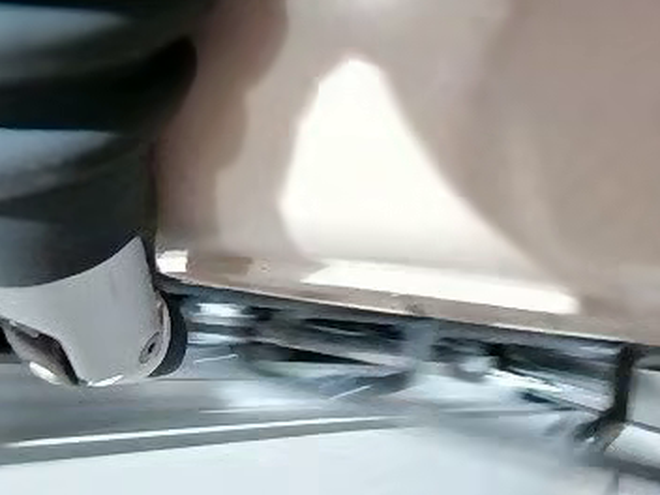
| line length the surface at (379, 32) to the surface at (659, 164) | 0.045 metres |
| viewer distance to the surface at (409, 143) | 0.093 metres |
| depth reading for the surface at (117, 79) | 0.063 metres |
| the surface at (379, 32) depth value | 0.087 metres |
